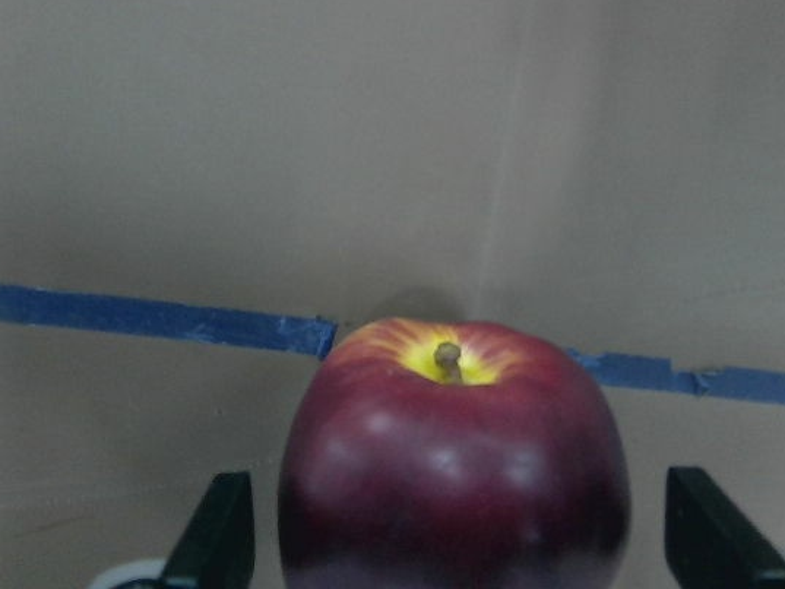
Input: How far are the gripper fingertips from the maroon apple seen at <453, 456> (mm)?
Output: About 44 millimeters from the maroon apple seen at <453, 456>.
